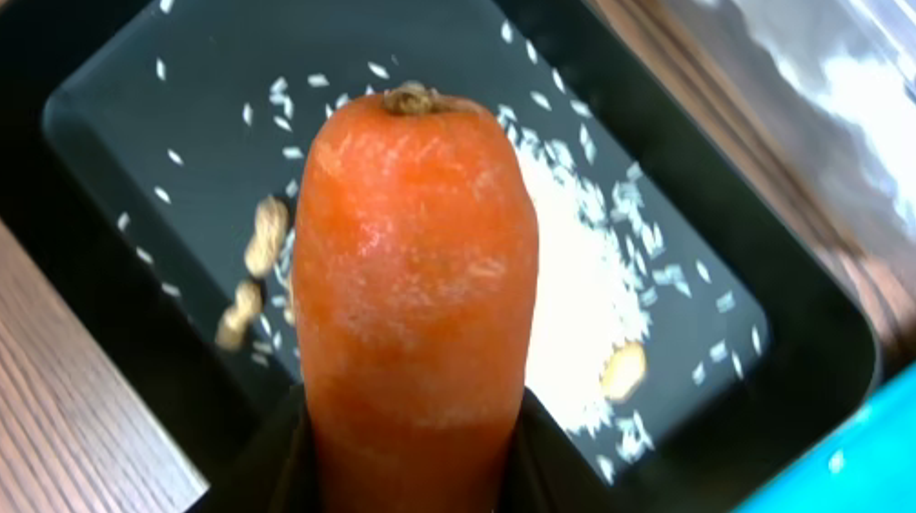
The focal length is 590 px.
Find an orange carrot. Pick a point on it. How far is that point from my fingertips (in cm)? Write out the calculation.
Where the fingertips would meet: at (402, 414), depth ≈ 9.5 cm
Orange carrot: at (416, 251), depth ≈ 6.7 cm
Forward = object depth − fingertip depth = 6.7 − 9.5 = -2.8 cm
Right of the fingertips ≈ 0.2 cm
Down from the fingertips ≈ -2.8 cm
Total distance = √(forward² + right² + down²) = √((-2.8)² + 0.2² + (-2.8)²) = 4.0 cm
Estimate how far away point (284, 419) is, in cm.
7.9
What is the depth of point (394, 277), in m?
0.068
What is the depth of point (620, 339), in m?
0.212
